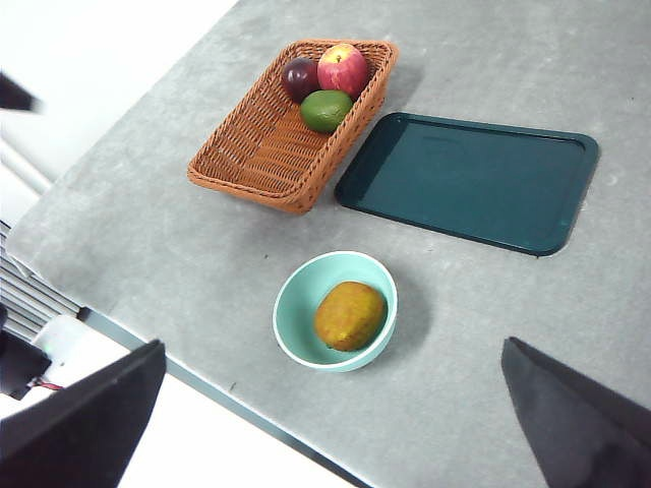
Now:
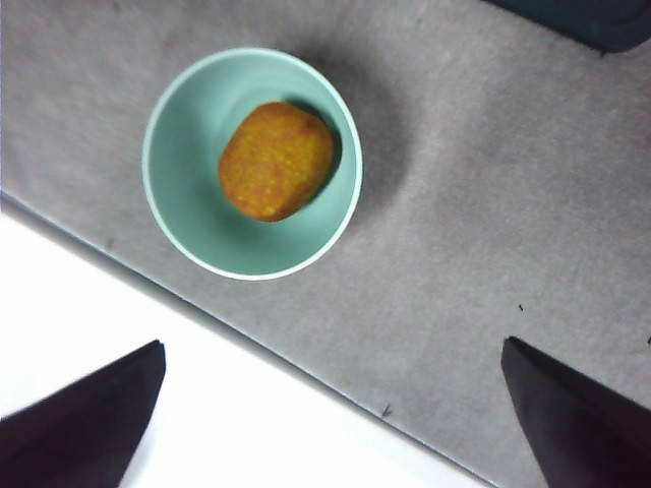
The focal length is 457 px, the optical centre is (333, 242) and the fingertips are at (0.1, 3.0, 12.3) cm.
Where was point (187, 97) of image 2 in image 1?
[302, 280]
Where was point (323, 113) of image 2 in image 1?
[377, 289]
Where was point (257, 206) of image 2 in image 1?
[336, 332]
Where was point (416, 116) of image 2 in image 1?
[433, 295]
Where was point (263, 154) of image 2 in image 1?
[341, 301]
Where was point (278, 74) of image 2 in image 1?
[353, 269]
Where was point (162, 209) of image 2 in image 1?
[280, 334]
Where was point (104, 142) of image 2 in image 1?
[244, 323]
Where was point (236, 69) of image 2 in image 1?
[330, 265]
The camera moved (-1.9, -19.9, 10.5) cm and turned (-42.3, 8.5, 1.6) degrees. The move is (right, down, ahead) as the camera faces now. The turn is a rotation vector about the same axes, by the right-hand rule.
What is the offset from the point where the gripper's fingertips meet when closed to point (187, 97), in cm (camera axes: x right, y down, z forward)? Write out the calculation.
Match in image 1: (302, 280)
Lens distortion: small
Corrected for the turn = (302, 280) rotated by (42.3, -8.5, -1.6) degrees = (207, -112)
Disparity in y = -112 − 97 = -209 px
Pixels from centre = -112 − 242 = -354 px
Depth = (focal length × move down − pixels from centre × move ahead) / disparity = (457 × (-19.9) − (-354) × 10.5) / (-209) = (-9094.3 − (-3717)) / (-209) = -5377.3 / (-209) = 25.7 cm
Right of the camera = (x − centre x) × depth / focal length = (187 − 333) × 25.7 / 457 = -8.2 cm
Down from the camera = (y − centre y) × depth / focal length = (97 − 242) × 25.7 / 457 = -8.2 cm
From the fingertips = (right, down, depth) − fingertips = (-8.2, -8.2, 25.7) − (0.1, 3.0, 12.3) = (-8.3, -11.2, 13.4) cm
Would the fingertips close on that exact spot? no
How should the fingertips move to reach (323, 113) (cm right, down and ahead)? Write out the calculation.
Match in image 1: (377, 289)
Lens distortion: small
Corrected for the turn = (377, 289) rotated by (42.3, -8.5, -1.6) degrees = (304, -96)
Disparity in y = -96 − 113 = -209 px
Pixels from centre = -96 − 242 = -338 px
Depth = (focal length × move down − pixels from centre × move ahead) / disparity = (457 × (-19.9) − (-338) × 10.5) / (-209) = (-9094.3 − (-3549)) / (-209) = -5545.3 / (-209) = 26.5 cm
Right of the camera = (x − centre x) × depth / focal length = (323 − 333) × 26.5 / 457 = -0.6 cm
Down from the camera = (y − centre y) × depth / focal length = (113 − 242) × 26.5 / 457 = -7.5 cm
From the fingertips = (right, down, depth) − fingertips = (-0.6, -7.5, 26.5) − (0.1, 3.0, 12.3) = (-0.7, -10.5, 14.2) cm
Would the fingertips close on that exact spot? no
